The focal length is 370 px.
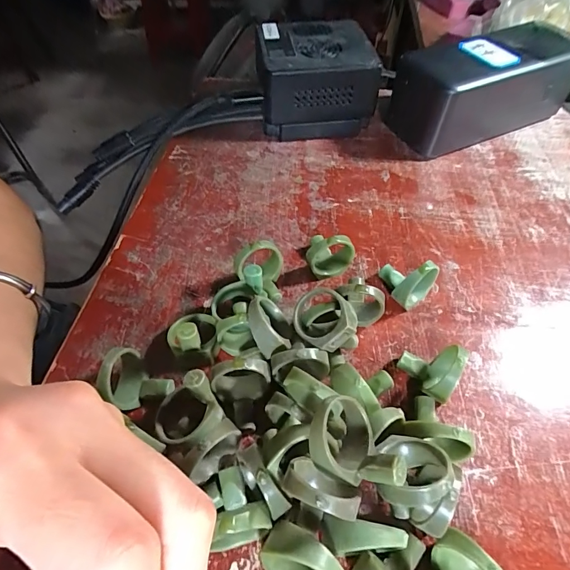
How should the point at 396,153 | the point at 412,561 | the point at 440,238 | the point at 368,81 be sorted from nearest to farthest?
the point at 412,561, the point at 440,238, the point at 368,81, the point at 396,153

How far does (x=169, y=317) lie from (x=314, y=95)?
17.3 cm

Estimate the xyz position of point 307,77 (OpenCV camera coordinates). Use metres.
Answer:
(0.014, -0.132, 0.235)

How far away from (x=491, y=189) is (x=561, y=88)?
10.4 cm

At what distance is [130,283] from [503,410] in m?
0.186

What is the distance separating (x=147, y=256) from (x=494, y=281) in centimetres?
18.8

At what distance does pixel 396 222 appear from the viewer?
0.724 ft

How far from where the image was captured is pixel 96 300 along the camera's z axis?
0.188 metres

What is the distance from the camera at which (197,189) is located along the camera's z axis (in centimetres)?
23.8

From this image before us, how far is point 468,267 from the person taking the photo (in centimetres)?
20.1

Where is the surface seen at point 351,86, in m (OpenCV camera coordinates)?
(0.043, -0.129, 0.238)

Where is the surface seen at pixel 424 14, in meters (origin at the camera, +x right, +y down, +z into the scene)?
(0.180, -0.351, 0.477)

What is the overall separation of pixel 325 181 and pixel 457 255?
0.094 metres

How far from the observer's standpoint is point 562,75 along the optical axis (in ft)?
0.814

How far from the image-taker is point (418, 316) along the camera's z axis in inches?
7.23

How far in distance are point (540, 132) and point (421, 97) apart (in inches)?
4.43

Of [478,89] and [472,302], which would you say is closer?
[472,302]

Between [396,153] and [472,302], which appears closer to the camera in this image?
[472,302]

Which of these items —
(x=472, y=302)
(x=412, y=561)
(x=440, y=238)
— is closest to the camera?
(x=412, y=561)

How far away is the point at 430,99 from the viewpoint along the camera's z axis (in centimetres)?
22.8

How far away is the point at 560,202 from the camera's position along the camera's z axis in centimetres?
23.0

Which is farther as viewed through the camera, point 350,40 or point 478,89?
point 350,40

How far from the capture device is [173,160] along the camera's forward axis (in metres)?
0.254
